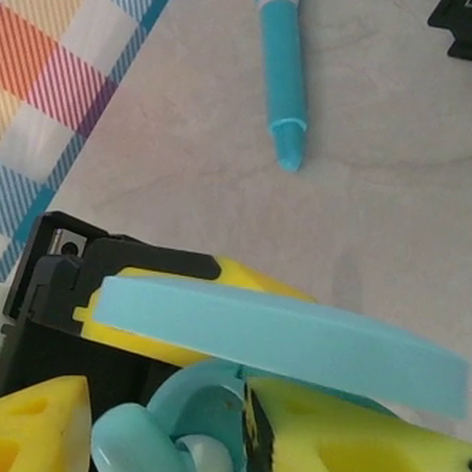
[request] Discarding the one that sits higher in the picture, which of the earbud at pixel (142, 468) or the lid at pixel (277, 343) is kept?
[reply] The earbud
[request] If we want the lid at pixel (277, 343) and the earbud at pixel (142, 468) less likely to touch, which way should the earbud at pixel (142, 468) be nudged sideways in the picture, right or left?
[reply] Left
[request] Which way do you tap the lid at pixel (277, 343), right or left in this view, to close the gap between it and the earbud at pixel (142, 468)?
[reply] Left
